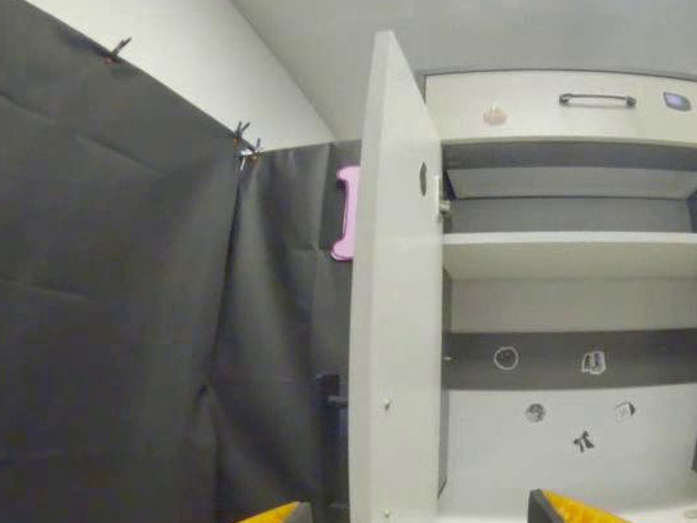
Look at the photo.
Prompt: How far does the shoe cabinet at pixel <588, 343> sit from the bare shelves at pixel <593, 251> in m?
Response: 0.237 m

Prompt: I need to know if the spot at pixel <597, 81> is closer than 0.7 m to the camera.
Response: yes

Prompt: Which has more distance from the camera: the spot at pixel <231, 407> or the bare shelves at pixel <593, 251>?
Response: the spot at pixel <231, 407>

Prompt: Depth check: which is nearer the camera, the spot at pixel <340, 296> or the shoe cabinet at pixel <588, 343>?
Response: the shoe cabinet at pixel <588, 343>

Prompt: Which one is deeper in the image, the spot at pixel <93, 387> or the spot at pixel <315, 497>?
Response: the spot at pixel <315, 497>

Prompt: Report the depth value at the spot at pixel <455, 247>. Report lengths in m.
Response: 0.499 m

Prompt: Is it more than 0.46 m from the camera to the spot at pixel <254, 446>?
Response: yes

